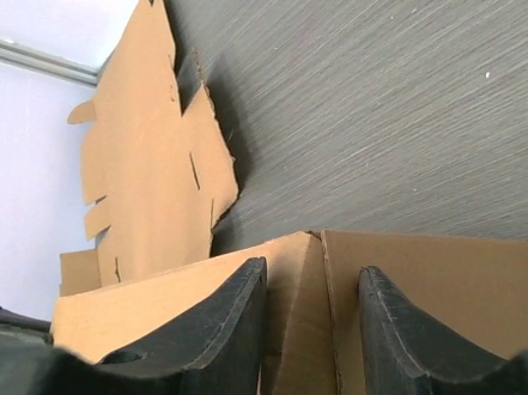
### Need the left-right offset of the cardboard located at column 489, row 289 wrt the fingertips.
7.9 centimeters to the right

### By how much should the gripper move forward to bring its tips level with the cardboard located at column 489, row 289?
3.1 centimeters

